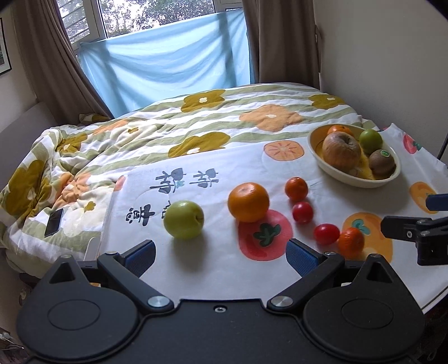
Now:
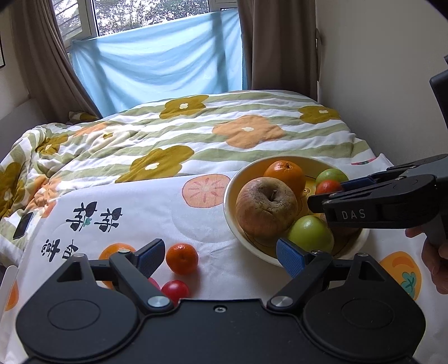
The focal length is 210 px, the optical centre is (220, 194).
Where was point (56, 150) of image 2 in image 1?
[78, 148]
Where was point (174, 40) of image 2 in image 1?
[184, 40]
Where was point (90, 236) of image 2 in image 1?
[190, 193]
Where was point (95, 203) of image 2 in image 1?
[181, 169]
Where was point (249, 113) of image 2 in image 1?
[268, 103]
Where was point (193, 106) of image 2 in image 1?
[212, 100]
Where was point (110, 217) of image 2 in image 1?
[205, 176]
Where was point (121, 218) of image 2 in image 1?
[219, 175]
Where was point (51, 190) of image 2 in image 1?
[81, 185]
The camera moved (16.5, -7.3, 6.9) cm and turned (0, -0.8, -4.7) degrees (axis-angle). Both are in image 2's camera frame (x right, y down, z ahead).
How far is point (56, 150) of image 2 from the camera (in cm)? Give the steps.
Match in image 1: (78, 148)
Lens distortion: too large to triangulate
Estimated depth ~ 89.3 cm
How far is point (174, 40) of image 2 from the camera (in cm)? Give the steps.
Match in image 1: (184, 40)
Lens distortion: too large to triangulate
Estimated depth ~ 114.6 cm
